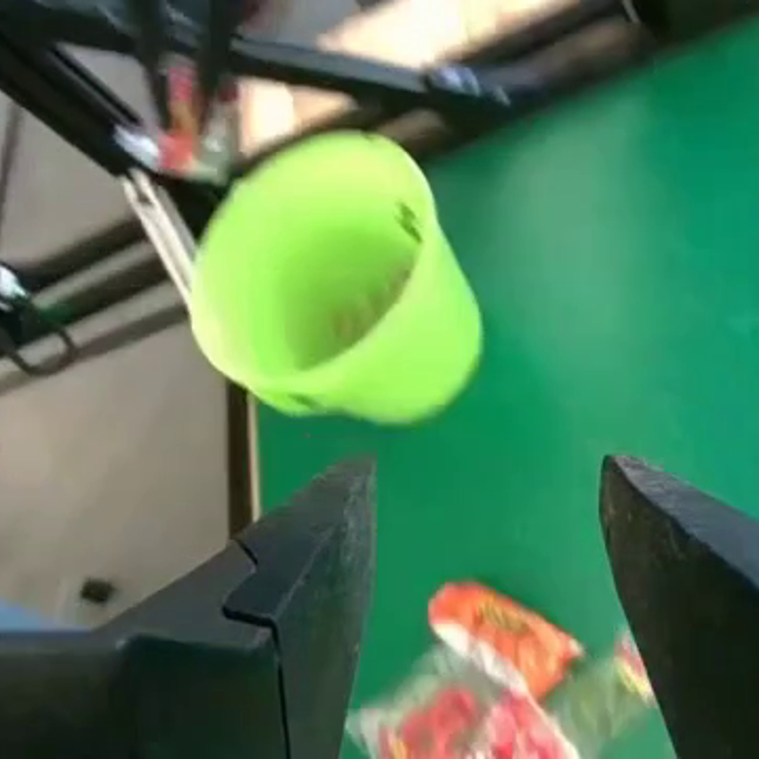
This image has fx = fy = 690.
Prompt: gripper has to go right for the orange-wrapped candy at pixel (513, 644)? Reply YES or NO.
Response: YES.

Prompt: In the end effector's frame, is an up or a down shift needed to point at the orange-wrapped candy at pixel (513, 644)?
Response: The gripper should go down.

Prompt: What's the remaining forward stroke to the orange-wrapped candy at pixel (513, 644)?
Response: The orange-wrapped candy at pixel (513, 644): 17.2 centimeters.

